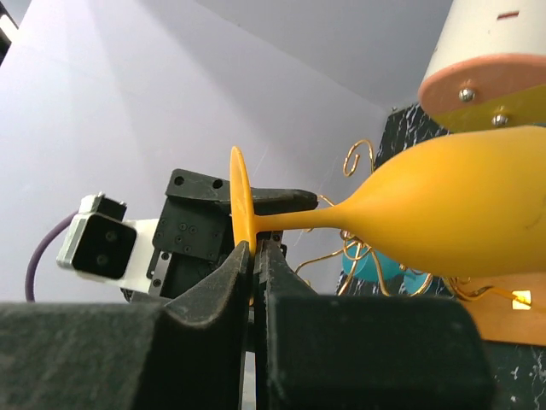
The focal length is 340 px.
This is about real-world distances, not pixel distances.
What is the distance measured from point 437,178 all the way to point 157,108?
79.3cm

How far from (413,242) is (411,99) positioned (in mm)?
912

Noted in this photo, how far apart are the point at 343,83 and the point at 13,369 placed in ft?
3.496

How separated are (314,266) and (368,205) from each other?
82.2 centimetres

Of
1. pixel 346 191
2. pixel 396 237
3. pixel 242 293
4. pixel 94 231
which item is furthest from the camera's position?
pixel 346 191

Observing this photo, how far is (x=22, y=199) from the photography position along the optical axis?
0.722m

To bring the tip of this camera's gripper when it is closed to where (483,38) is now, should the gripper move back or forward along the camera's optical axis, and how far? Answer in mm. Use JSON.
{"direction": "forward", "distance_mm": 272}

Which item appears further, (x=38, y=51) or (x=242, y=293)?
(x=38, y=51)

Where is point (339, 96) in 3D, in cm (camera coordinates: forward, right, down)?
(100.2, 19.9, -33.5)

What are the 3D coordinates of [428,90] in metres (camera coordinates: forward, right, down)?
(0.505, 0.235, -0.179)

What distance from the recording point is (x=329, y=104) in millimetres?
989

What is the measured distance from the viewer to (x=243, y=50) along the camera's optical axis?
89.7 cm

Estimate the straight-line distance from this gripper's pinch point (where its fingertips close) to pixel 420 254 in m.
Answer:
0.078

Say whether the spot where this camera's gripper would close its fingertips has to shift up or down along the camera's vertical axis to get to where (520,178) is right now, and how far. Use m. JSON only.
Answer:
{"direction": "up", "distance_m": 0.029}

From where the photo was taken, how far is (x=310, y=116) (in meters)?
0.966

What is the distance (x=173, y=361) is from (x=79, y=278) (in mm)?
845

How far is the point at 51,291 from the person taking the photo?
2.419 ft

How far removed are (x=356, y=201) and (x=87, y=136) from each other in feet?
2.546

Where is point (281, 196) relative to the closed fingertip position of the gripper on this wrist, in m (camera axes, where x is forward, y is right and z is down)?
(0.055, 0.013, -0.024)

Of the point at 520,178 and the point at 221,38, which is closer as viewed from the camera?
the point at 520,178

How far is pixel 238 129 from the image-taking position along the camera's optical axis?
0.892 metres

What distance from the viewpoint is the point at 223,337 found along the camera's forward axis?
6.4 cm

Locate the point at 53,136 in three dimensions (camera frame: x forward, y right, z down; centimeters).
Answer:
(74.2, -49.2, -16.1)

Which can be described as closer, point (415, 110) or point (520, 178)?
point (520, 178)

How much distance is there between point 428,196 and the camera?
150 mm

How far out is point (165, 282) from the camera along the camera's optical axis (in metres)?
0.237

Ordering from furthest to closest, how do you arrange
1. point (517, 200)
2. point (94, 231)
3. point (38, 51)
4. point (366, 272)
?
point (38, 51), point (366, 272), point (94, 231), point (517, 200)
